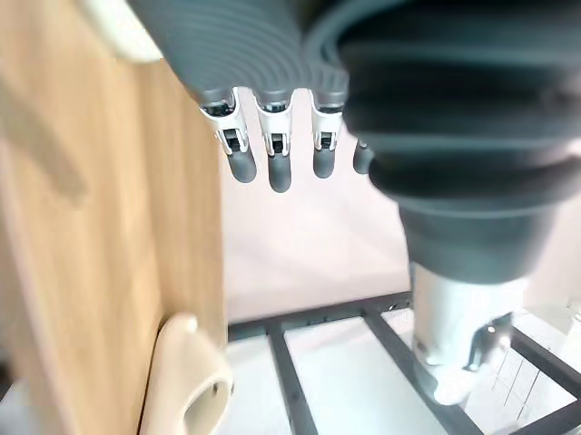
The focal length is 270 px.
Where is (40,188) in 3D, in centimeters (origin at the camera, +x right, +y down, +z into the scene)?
(-9.2, -1.3, 9.8)

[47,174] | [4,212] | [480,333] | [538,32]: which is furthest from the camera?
[47,174]

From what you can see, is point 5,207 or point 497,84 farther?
point 5,207

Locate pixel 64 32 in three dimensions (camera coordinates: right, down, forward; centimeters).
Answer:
(-10.0, -8.2, 11.6)

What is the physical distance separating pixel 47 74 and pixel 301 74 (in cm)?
10.3

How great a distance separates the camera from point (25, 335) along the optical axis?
94 millimetres

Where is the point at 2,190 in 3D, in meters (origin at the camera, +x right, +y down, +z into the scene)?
(-0.088, -0.010, 0.081)

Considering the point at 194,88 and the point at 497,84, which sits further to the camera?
the point at 194,88

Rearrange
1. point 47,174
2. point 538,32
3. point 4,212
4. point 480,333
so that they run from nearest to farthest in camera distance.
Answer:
point 538,32
point 480,333
point 4,212
point 47,174

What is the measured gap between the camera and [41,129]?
99 millimetres

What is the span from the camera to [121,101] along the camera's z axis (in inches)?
7.55

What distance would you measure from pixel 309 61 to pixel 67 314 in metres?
0.134

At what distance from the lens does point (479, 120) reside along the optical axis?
4.4 cm

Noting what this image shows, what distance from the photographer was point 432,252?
0.065 meters

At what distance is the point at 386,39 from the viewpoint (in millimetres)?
46

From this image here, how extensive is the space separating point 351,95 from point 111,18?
195 millimetres

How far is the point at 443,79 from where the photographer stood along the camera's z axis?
46mm

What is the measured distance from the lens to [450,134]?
4.7cm

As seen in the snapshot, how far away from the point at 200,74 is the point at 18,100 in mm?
67

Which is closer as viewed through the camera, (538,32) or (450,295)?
(538,32)

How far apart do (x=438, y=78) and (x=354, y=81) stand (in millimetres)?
18

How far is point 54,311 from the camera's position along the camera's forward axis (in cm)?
10.5
